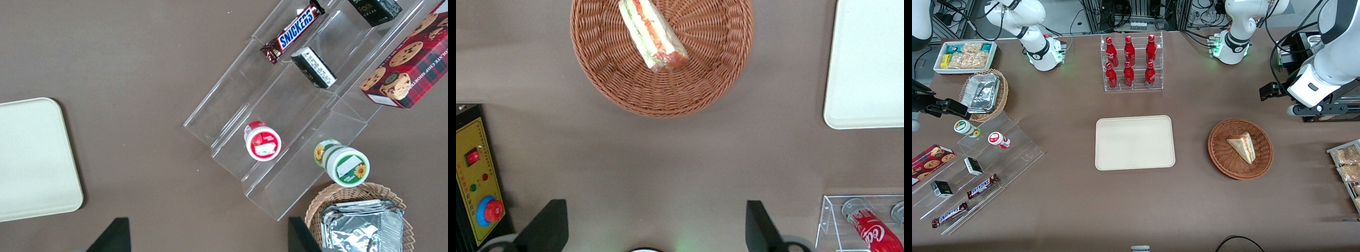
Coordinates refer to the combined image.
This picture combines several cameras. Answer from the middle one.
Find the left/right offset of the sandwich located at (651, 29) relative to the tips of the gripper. left by 1.2 inches
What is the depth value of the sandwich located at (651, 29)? approx. 17.4 inches
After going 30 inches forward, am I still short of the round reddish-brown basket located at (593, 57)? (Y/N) N
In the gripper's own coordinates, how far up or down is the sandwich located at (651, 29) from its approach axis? up by 4.6 inches
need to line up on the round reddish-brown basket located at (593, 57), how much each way left by 5.4 inches; up by 3.0 inches
